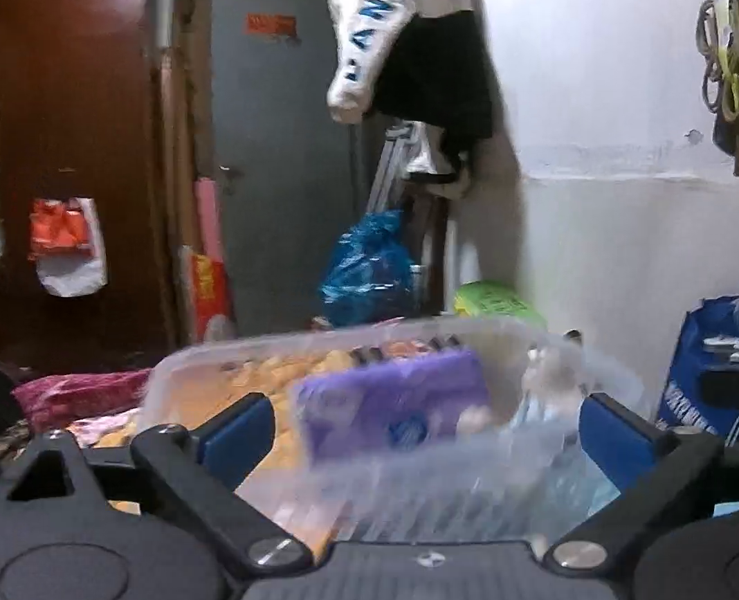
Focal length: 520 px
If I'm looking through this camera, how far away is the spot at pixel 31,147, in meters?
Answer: 1.942 m.
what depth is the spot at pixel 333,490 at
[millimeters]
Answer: 209 mm.
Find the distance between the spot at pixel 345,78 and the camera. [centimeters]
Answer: 120.6 cm.
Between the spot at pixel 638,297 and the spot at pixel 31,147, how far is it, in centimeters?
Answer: 245.0 cm.
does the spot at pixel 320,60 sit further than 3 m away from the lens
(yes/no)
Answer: No.
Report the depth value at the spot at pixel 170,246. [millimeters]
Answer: 2456 mm.
